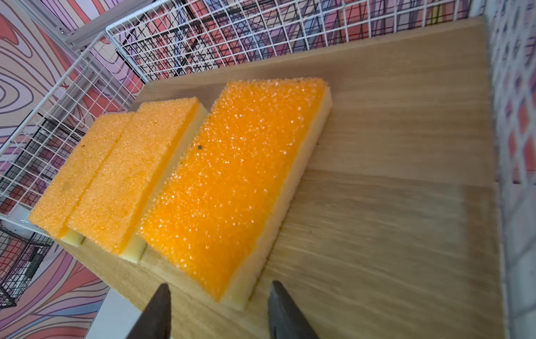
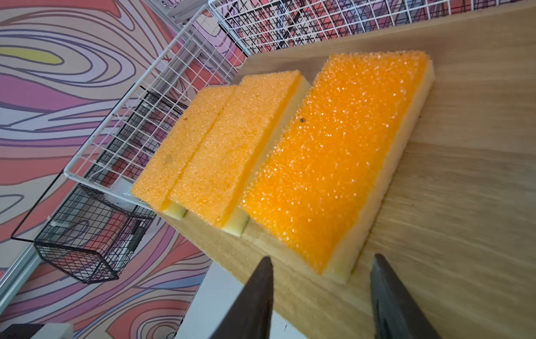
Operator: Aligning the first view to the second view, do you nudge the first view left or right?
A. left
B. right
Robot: B
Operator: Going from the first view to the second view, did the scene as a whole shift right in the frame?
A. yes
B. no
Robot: A
